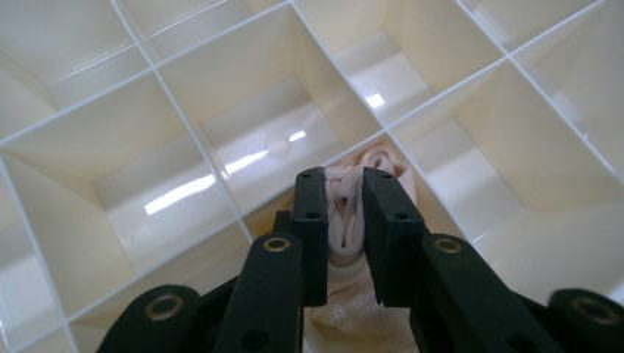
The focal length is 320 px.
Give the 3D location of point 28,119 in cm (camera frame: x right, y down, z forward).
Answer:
(-11.7, -2.4, 13.1)

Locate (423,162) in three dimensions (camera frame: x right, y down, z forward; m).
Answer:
(0.054, -0.007, 0.156)

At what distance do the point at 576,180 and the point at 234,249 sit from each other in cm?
13.9

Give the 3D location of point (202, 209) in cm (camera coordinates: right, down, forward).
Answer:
(-5.1, 1.5, 14.7)

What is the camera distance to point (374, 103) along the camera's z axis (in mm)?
164

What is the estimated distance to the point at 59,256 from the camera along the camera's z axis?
0.103 m

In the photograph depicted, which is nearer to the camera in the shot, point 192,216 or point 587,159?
point 587,159

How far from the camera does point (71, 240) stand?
112 millimetres

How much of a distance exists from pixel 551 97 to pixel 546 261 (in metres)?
0.085

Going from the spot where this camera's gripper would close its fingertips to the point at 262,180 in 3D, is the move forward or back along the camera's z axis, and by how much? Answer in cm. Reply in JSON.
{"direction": "forward", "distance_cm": 3.7}

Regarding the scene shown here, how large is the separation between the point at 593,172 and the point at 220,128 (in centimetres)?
15.5

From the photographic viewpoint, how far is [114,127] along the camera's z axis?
0.126 meters

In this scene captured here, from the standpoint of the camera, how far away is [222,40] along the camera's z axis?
0.120m

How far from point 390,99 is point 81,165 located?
0.146 metres

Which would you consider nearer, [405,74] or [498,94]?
[498,94]

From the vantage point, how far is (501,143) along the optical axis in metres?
0.145

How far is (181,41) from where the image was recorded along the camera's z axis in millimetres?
168

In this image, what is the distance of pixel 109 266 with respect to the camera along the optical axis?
0.411ft

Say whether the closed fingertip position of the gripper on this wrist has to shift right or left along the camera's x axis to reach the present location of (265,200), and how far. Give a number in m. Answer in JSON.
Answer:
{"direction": "left", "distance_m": 0.022}

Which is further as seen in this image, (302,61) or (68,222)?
(302,61)

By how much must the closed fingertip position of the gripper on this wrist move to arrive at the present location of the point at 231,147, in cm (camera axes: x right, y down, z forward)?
(-4.9, -2.2, 4.2)

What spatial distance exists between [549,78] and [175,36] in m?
0.198

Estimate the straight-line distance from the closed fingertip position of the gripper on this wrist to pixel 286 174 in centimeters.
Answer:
4.5

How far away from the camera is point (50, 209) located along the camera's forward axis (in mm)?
112

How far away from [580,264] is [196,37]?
221mm
